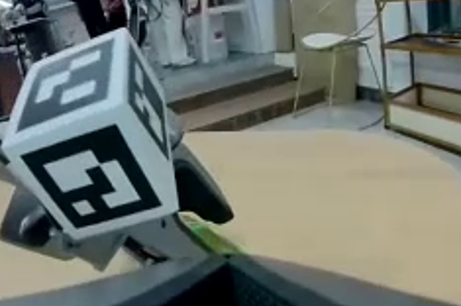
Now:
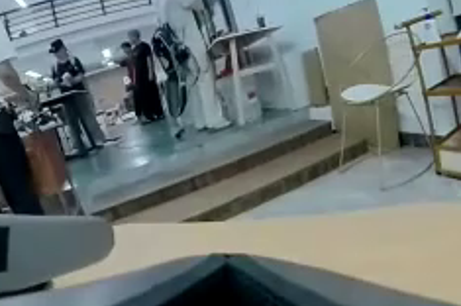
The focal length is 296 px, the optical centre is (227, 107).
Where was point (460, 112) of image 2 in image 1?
[416, 72]
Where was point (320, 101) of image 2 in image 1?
[286, 47]
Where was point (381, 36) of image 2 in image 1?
out of view
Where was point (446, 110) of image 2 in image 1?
[403, 68]
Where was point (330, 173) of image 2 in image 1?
[283, 117]
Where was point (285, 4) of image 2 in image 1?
out of view
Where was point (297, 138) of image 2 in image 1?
[256, 80]
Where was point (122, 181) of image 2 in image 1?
hidden
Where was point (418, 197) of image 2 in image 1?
[362, 146]
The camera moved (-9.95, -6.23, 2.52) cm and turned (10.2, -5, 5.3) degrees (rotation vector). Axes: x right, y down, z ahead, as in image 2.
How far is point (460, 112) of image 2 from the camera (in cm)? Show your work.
In image 1: (416, 72)
Lens distortion: too large to triangulate
Estimated depth ≈ 137.3 cm
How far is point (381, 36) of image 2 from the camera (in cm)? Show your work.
In image 1: out of view, so can't triangulate
Estimated depth ≈ 171.5 cm
